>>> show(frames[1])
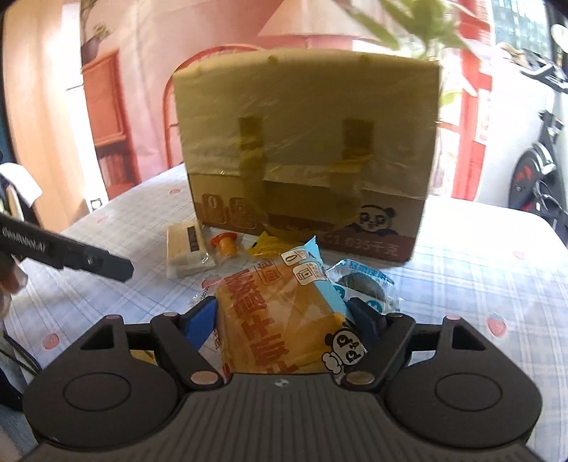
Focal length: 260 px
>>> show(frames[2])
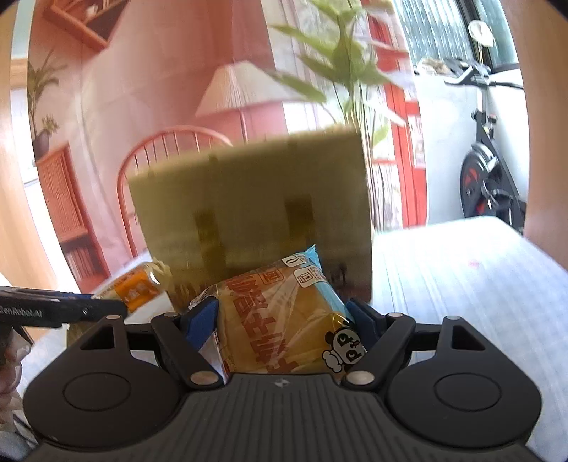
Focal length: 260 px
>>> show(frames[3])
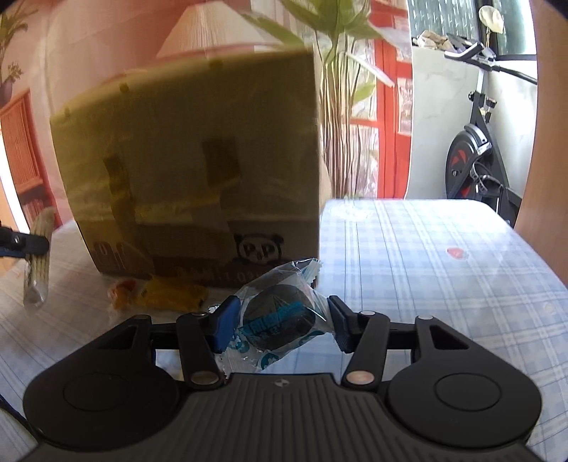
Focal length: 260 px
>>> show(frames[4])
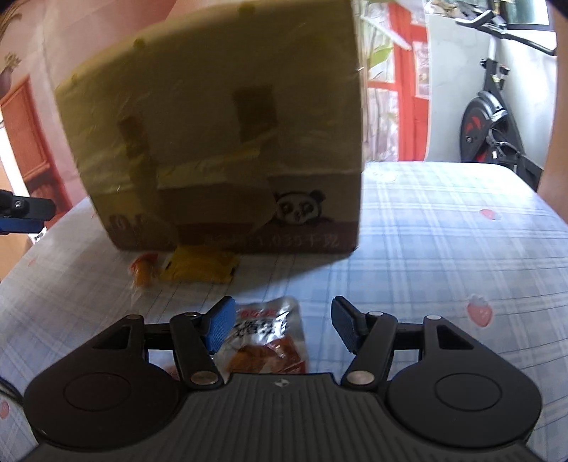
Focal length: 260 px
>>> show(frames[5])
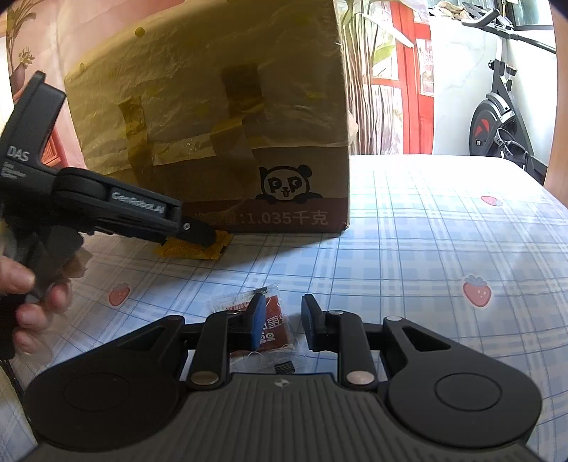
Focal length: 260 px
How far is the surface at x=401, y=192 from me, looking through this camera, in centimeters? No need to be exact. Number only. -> 29
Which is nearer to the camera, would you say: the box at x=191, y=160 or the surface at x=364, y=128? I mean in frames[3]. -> box at x=191, y=160
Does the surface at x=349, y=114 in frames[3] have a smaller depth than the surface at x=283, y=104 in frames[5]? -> no
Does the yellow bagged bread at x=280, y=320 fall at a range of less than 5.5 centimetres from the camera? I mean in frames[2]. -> no
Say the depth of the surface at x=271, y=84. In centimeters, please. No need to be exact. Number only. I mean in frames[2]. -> 60
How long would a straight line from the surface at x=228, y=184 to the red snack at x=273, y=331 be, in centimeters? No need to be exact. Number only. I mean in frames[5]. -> 14
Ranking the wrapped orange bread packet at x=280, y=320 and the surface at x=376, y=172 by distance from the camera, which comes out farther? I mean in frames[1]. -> surface at x=376, y=172
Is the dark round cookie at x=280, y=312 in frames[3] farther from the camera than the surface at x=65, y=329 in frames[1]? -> no
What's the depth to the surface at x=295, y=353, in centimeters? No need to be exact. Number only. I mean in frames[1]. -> 11
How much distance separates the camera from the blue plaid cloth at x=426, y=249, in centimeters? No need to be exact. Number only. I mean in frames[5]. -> 21
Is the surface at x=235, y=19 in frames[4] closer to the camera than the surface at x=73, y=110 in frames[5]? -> yes
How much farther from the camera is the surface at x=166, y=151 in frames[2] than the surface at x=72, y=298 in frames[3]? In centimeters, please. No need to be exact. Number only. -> 38
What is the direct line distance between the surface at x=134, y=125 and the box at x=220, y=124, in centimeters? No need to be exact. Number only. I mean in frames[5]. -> 9
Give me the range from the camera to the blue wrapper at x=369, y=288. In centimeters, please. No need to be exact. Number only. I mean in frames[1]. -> 18
